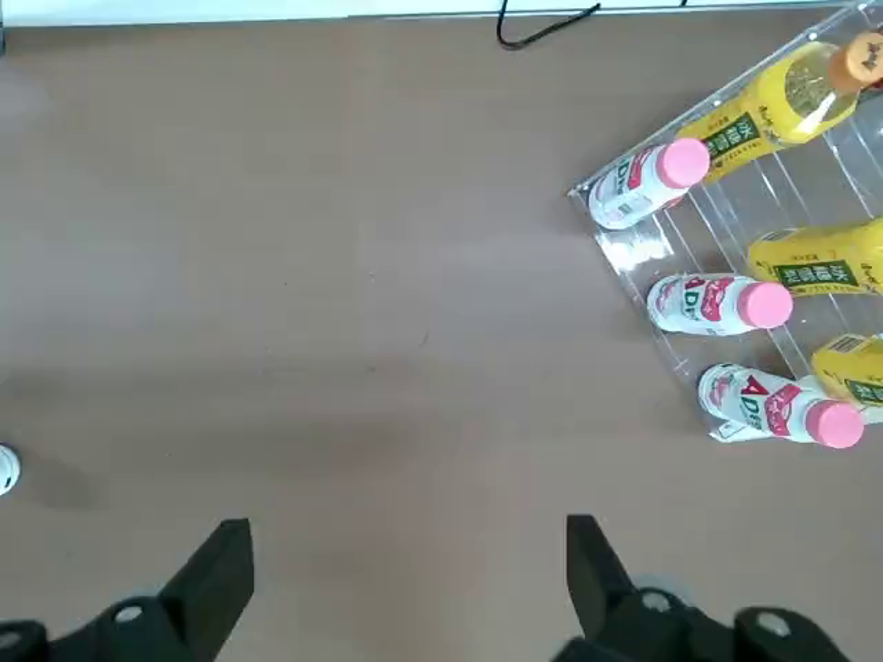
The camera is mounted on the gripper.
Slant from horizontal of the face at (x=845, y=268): 89°
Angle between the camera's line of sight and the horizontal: 87°
